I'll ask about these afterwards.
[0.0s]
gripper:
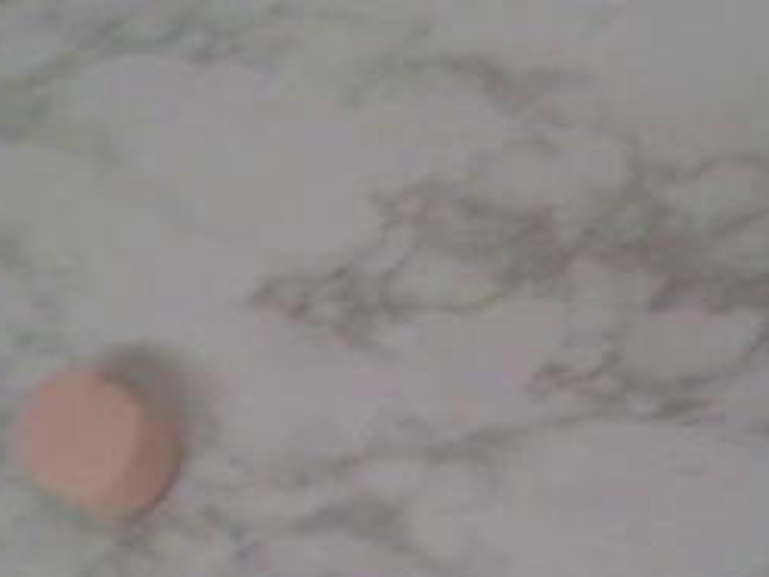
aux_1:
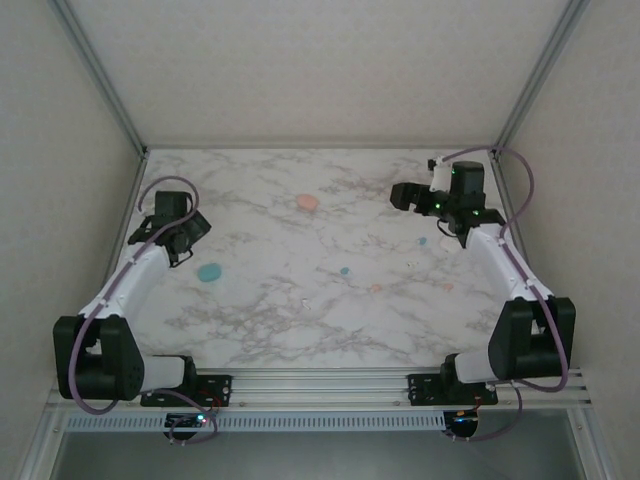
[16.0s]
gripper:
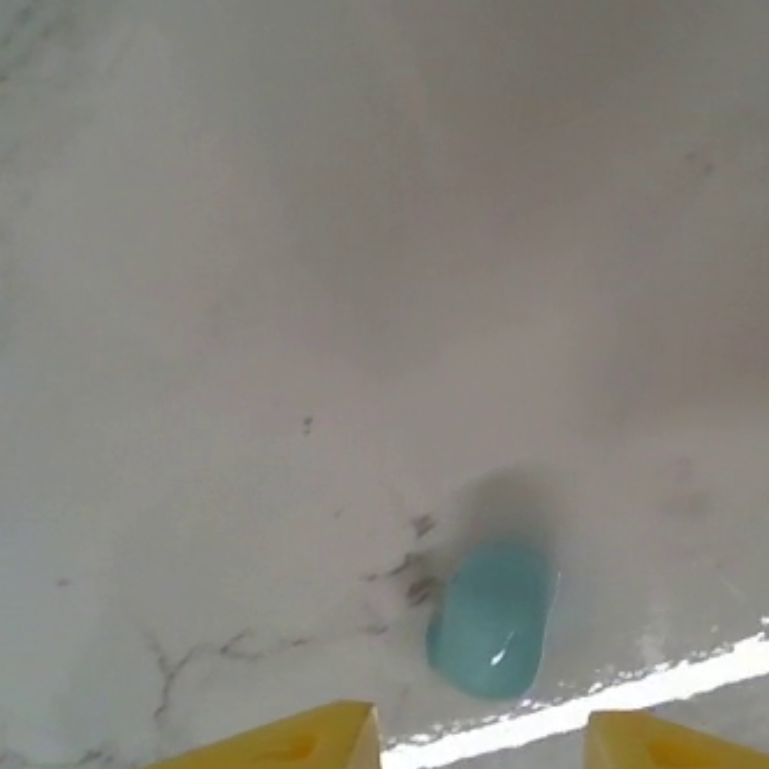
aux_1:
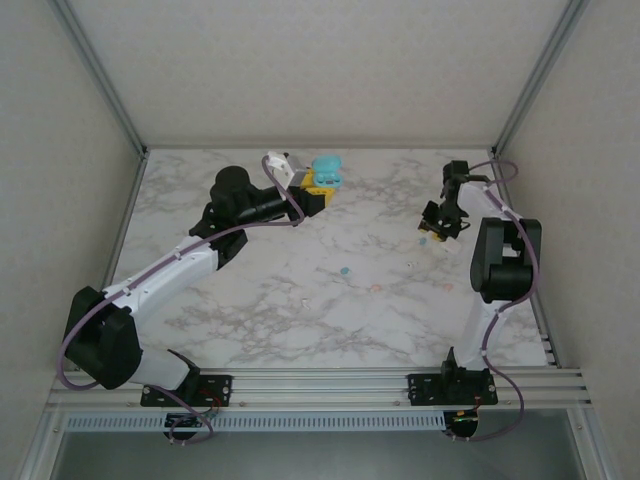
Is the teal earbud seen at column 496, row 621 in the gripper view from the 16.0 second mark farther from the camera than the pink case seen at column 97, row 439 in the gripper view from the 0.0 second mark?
No
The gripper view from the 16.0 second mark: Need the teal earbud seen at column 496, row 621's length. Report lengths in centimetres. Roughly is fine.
2
